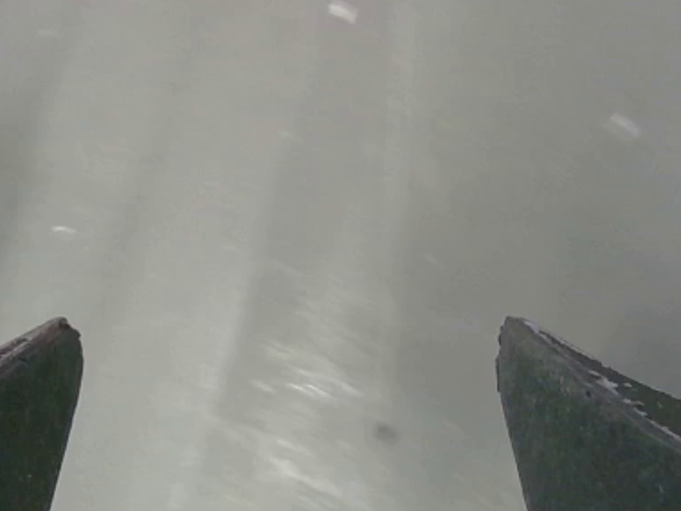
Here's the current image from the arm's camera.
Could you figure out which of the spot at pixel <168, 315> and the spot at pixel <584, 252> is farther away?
the spot at pixel <168, 315>
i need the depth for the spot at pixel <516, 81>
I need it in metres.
~0.234 m
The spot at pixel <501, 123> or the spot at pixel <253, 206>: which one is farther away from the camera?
the spot at pixel <253, 206>
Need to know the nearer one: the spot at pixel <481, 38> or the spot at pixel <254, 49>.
the spot at pixel <481, 38>
